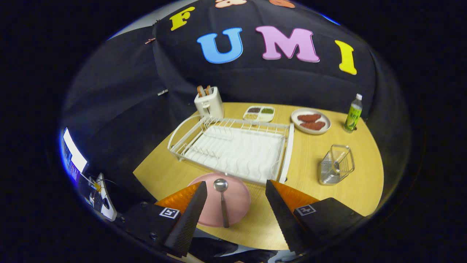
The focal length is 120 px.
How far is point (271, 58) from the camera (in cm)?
51.7
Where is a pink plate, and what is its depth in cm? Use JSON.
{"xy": [237, 204], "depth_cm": 27.0}
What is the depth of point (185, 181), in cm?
36.0
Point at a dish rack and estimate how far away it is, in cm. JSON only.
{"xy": [233, 148], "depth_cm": 44.2}
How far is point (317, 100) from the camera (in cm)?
60.1
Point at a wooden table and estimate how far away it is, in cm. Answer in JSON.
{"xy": [311, 187], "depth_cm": 26.6}
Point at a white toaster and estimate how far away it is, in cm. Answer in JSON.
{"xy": [209, 103], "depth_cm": 52.4}
